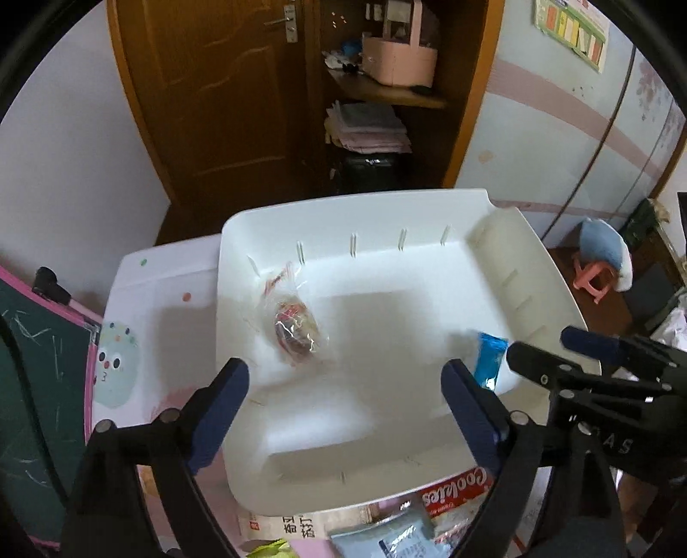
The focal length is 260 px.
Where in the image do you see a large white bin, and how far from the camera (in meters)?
(357, 214), 0.257 meters

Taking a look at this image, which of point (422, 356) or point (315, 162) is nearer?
point (422, 356)

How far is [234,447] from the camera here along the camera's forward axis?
0.136 meters

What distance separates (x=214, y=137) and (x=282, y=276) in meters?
1.188

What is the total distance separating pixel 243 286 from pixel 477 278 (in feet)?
0.886

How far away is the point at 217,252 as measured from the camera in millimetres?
314

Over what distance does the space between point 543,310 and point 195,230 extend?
4.766 ft

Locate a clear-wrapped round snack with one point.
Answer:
(295, 328)

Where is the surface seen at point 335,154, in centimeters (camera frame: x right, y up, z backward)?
(-2.4, 55.1, -96.9)

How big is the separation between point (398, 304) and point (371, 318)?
3.4 cm

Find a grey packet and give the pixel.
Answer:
(387, 538)

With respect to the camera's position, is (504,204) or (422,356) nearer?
(422,356)

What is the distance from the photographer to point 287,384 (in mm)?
231

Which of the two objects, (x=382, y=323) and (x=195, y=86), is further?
(x=195, y=86)

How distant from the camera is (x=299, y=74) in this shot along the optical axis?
0.854 meters

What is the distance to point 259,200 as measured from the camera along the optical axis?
133.3cm

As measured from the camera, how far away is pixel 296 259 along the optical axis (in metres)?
0.291

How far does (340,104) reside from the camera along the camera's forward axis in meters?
0.912

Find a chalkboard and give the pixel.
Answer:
(34, 378)

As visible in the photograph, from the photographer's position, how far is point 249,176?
1.279 metres

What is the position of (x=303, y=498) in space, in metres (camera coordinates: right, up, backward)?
(-0.025, -0.138, -0.134)

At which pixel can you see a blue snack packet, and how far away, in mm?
[488, 359], 214 mm
